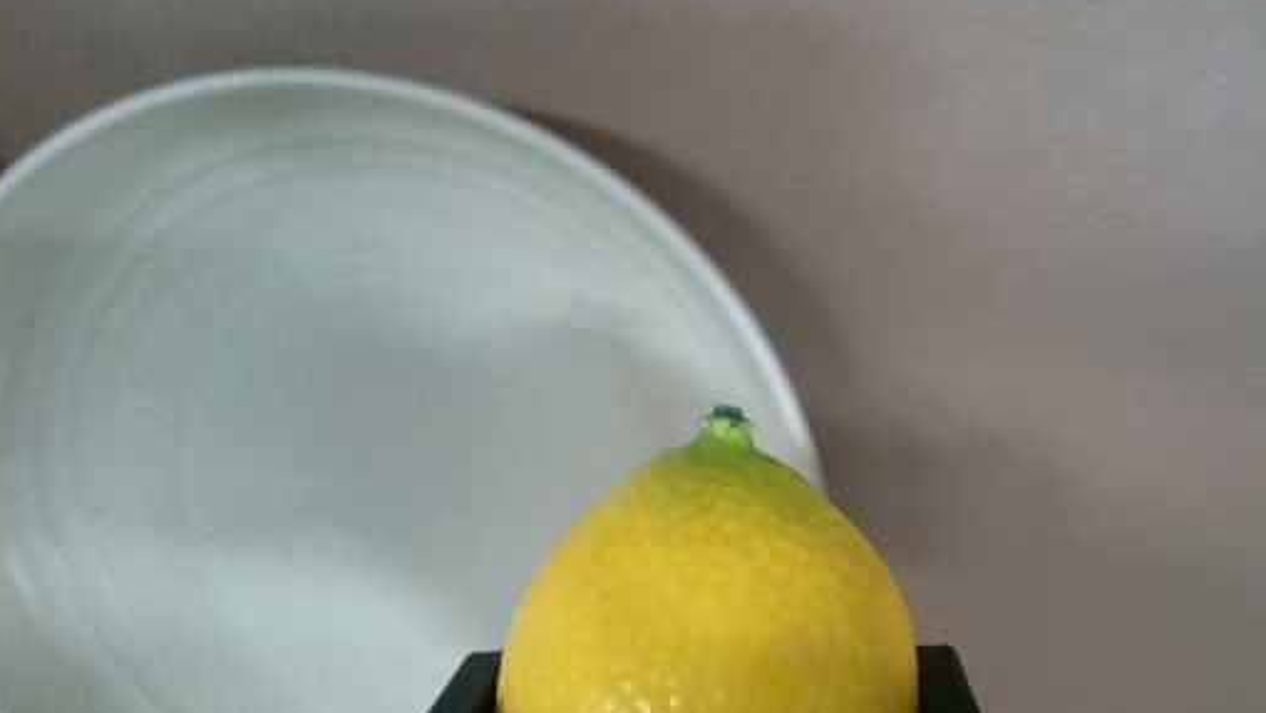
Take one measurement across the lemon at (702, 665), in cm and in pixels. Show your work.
True size ≈ 5.7 cm
Opposite edges: (502, 665), (914, 665)
Apparent size = 914 − 502 = 412 px
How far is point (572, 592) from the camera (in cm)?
13.1
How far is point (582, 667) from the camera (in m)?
0.122
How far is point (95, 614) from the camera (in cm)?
21.5
